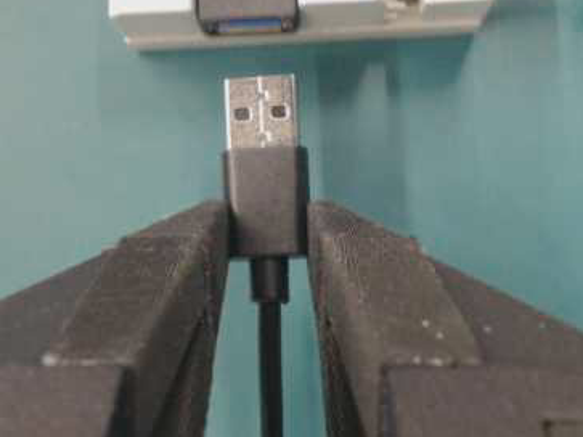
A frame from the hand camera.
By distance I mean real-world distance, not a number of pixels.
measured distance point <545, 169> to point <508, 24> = 2.6 centimeters
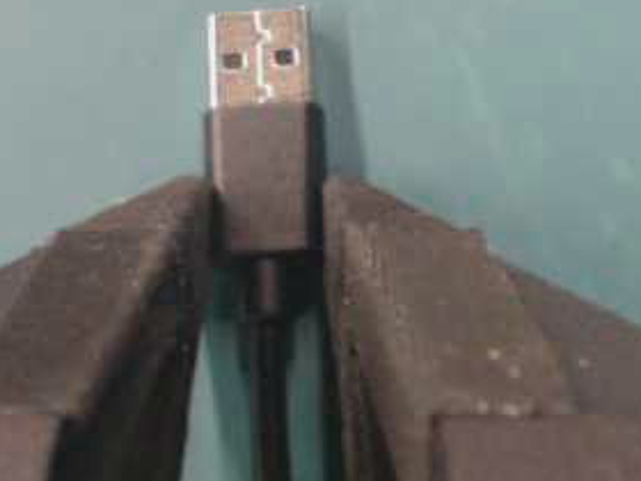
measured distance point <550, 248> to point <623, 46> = 2.3 centimeters
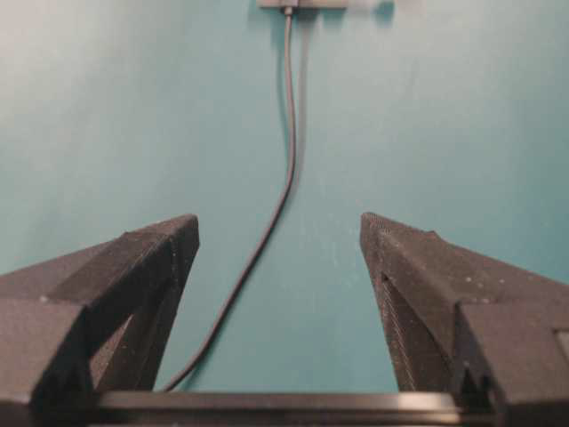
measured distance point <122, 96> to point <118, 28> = 7.4 centimeters
